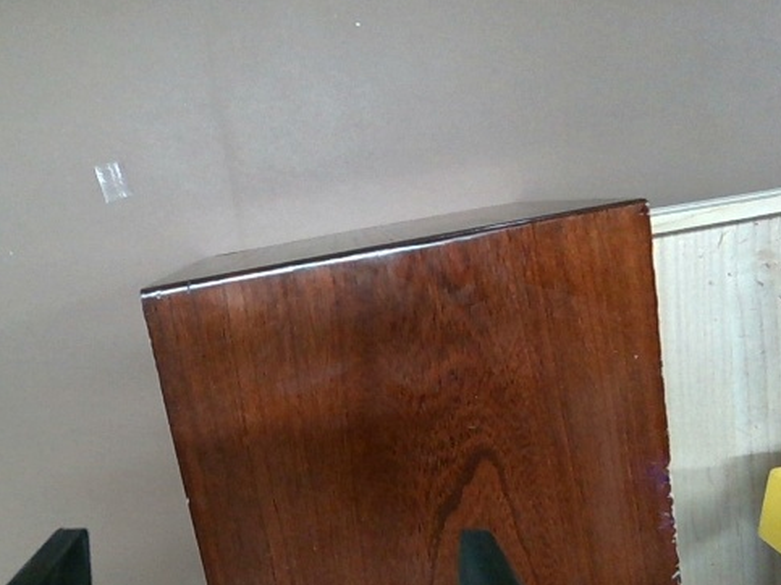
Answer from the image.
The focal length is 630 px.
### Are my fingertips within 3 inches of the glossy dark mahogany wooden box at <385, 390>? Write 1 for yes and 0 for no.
0

